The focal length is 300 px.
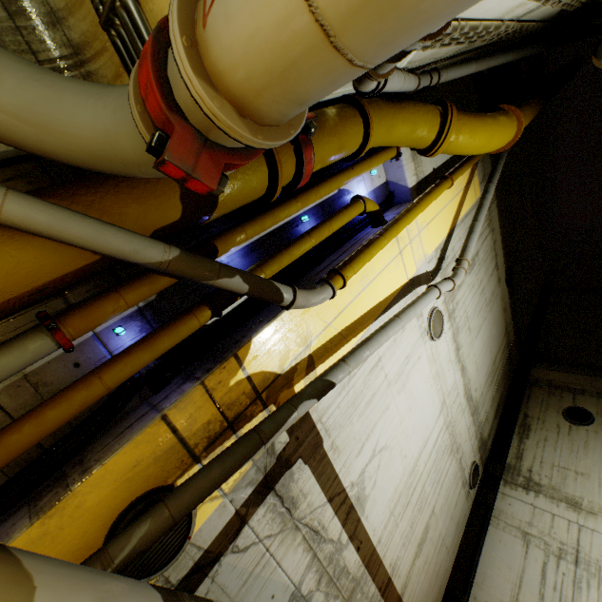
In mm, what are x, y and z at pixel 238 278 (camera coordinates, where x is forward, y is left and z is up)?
(3032, 623, 227)

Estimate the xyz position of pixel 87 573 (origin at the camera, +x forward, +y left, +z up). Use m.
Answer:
(1.72, 1.20, -1.54)

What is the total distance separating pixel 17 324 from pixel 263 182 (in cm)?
268

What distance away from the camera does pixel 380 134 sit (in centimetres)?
513

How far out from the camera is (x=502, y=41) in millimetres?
7725

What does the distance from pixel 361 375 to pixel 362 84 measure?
4112 mm

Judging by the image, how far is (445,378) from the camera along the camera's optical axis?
25.6 ft

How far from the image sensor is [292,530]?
13.7 feet

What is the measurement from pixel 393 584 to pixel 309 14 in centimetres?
857

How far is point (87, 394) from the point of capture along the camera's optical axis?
2560mm

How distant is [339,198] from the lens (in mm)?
5449

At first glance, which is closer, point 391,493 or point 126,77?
point 126,77

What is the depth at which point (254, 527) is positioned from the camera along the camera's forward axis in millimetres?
3728

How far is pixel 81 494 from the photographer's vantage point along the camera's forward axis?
2512 mm

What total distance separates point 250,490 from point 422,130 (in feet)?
20.8

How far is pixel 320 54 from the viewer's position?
35.9 inches

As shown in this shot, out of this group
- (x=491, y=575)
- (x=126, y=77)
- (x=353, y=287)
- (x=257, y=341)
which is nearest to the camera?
(x=126, y=77)

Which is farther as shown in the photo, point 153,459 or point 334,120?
point 334,120

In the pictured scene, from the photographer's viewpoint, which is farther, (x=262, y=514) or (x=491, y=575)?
(x=491, y=575)

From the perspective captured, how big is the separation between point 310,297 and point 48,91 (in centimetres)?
279

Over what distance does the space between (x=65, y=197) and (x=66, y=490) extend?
231 cm

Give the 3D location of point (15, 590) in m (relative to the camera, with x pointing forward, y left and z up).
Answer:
(1.41, 1.32, -1.34)

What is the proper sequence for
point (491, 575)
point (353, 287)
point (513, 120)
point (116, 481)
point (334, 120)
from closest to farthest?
point (116, 481) < point (334, 120) < point (353, 287) < point (513, 120) < point (491, 575)
